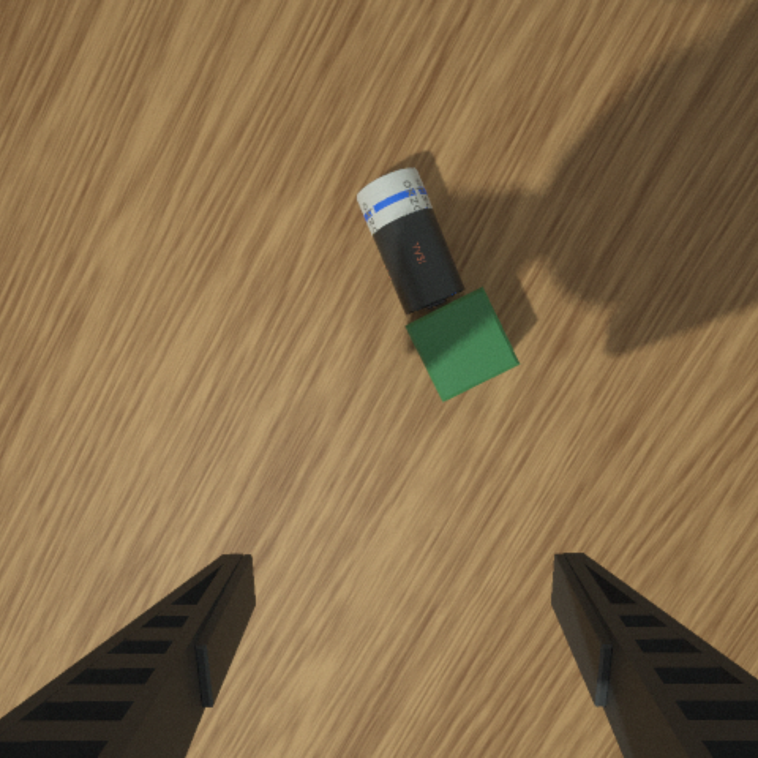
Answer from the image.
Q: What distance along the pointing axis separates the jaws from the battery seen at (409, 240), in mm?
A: 89 millimetres
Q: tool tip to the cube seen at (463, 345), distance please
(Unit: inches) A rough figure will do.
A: 4 inches
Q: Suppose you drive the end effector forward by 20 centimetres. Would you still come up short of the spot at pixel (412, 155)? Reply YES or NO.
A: NO
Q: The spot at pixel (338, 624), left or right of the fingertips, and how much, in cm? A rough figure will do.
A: left: 3 centimetres
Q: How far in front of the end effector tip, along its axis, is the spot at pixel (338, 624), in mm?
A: 95 millimetres
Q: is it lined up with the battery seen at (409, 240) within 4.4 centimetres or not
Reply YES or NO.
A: NO
